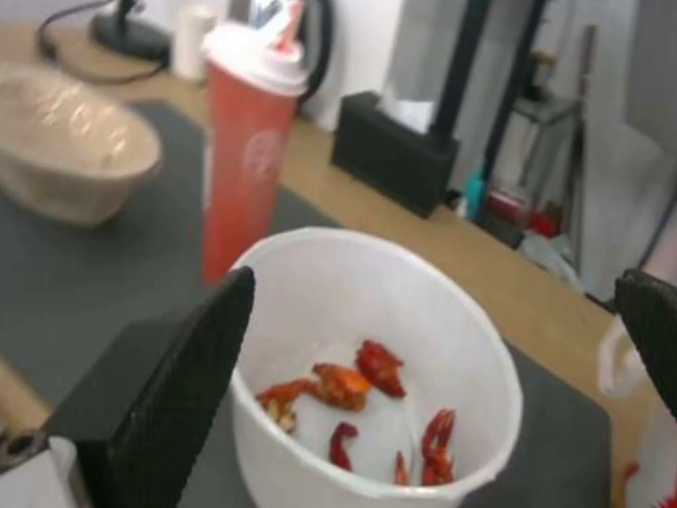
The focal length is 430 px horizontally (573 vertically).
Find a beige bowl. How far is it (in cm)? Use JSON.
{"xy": [56, 126], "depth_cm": 49.2}
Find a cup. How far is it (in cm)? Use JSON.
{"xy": [255, 79], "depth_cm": 35.8}
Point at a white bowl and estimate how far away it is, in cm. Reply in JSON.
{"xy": [335, 288], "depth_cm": 42.4}
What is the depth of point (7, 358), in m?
0.329
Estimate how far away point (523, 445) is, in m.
0.454
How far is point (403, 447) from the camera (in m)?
0.389
